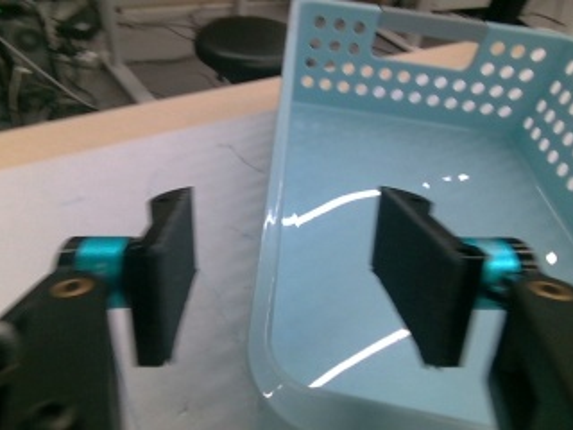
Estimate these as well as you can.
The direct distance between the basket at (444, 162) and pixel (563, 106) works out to 8.9cm.
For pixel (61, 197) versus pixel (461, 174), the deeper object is pixel (461, 174).
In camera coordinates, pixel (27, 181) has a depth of 23.0cm.
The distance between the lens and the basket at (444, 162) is 31.7cm.
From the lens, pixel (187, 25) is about 210.5cm away.
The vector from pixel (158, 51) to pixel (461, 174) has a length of 188.1cm.
